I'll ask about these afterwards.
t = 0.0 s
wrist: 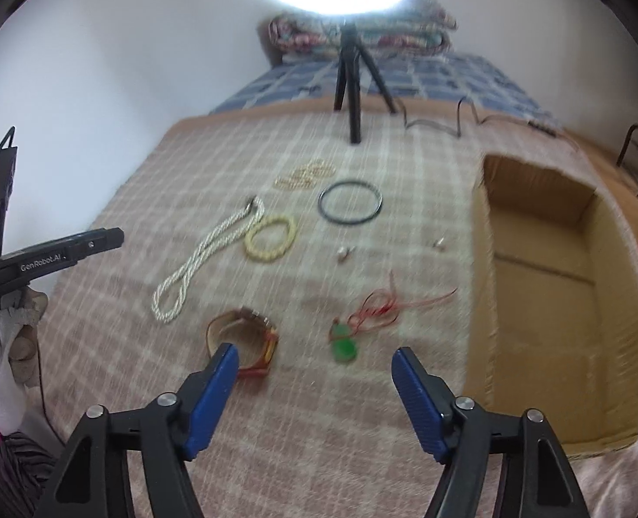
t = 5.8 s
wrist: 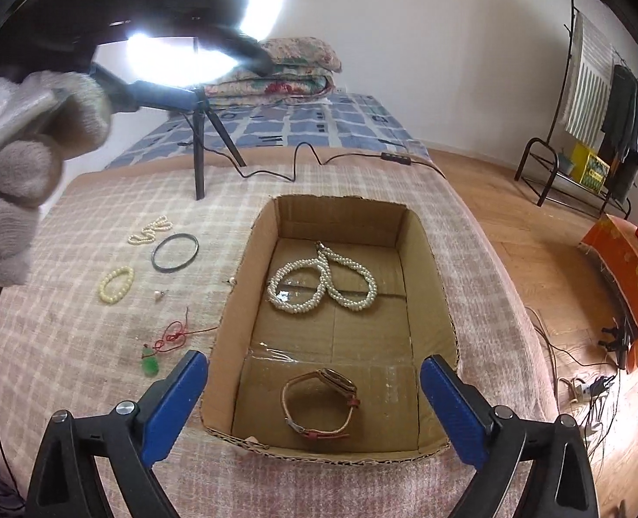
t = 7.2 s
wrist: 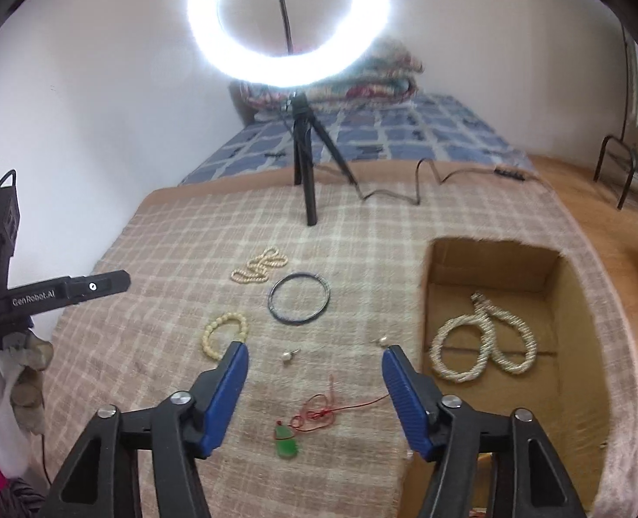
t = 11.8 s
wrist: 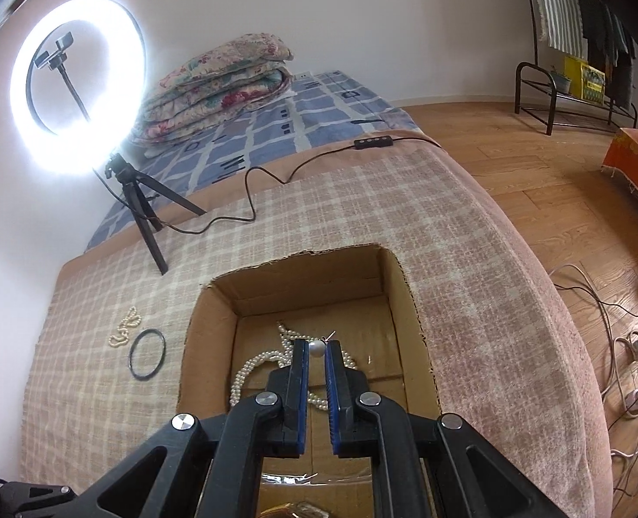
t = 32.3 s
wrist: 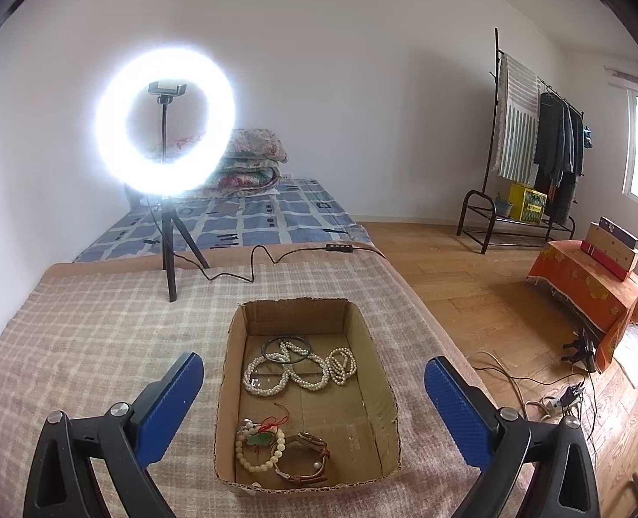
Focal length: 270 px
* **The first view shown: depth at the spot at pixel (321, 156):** 360 mm
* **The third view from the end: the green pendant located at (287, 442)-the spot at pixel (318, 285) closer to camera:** The green pendant located at (287, 442)
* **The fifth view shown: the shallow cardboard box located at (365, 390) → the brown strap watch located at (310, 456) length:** 109 mm
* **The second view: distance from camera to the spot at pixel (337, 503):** 138 mm
